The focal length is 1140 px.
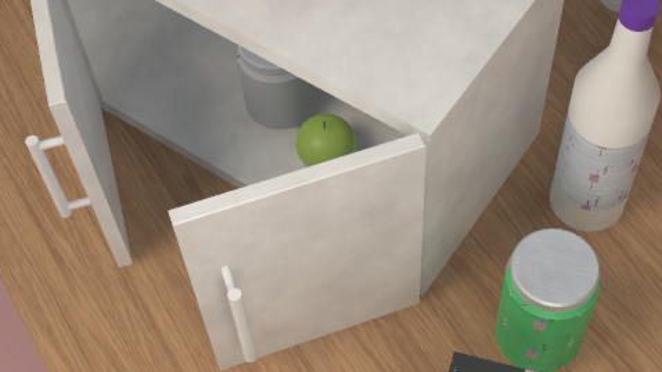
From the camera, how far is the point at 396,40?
92.2cm

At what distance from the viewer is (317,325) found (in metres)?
1.06

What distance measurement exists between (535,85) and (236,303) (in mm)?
378

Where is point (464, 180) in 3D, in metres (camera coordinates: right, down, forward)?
(0.121, -0.005, 1.027)

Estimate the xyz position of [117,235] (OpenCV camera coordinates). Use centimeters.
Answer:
(-20.2, 4.7, 108.5)

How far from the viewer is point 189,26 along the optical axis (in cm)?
127.6

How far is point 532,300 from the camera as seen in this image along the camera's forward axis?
37.19 inches

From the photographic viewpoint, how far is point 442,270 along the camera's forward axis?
44.02 inches

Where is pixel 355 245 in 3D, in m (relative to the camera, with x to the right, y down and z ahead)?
(0.020, 0.050, 0.959)

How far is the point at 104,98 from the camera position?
1223mm

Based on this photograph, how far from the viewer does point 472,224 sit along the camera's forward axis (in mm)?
1141

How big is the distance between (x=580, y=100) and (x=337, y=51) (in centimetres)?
22.7

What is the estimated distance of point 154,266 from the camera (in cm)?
113.6

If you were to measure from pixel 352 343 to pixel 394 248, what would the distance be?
0.14 m

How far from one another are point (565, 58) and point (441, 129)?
414mm

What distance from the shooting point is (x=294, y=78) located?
3.683 feet
